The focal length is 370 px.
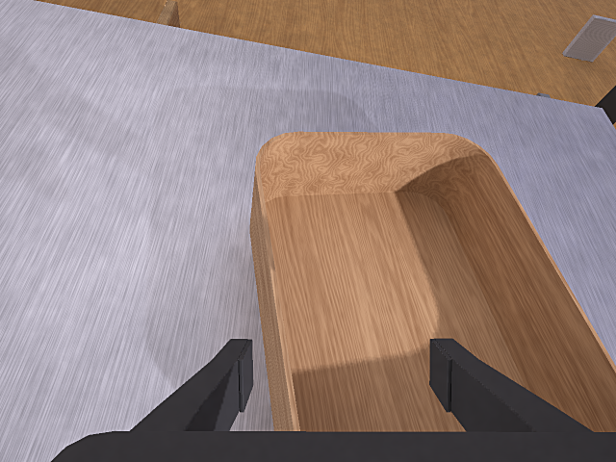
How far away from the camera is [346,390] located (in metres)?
0.290

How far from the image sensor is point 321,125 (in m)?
0.456

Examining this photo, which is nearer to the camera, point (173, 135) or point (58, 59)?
point (173, 135)

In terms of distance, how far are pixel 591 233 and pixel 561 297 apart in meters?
0.221

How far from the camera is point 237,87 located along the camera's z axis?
466 mm

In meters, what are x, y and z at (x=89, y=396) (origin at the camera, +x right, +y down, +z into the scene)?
(-0.153, 0.116, 0.260)

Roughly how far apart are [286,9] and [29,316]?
2.278 meters

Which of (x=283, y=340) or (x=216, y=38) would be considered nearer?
(x=283, y=340)

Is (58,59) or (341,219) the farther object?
(58,59)

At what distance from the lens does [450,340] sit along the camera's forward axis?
0.164 meters

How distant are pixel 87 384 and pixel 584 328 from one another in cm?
35.6

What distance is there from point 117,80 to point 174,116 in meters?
0.087

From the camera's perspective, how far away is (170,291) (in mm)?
310

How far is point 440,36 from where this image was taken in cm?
228.4

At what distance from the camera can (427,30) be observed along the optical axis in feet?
7.527

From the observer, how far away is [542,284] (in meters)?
0.296

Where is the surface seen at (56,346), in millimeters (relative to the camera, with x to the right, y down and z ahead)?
(-185, 85, 272)
